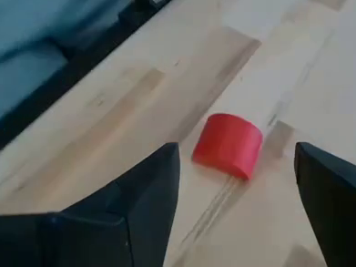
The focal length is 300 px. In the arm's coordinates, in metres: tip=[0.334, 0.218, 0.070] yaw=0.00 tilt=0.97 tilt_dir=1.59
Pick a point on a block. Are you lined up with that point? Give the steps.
Block: at (227, 146)
Going straight down, the gripper lands at: (235, 212)
Error right in the image ≈ -0.005 m
Error up in the image ≈ 0.033 m
Image right, in the arm's axes = (cos(yaw), sin(yaw)) = (cos(0.00), sin(0.00)) = (1.000, 0.000)
Image up, in the arm's axes = (-sin(yaw), cos(yaw)) = (0.000, 1.000)
Move = error right × image right + error up × image up = -0.005 × (1.000, 0.000) + 0.033 × (0.000, 1.000) = (-0.005, 0.033) m
Goal = tip + move = (0.334, 0.218) + (-0.005, 0.033) = (0.329, 0.251) m
Length of the move = √((-0.005)² + 0.033²) = 0.033 m
Lined up (within 0.02 m)? 0.033 ≥ 0.02, so no
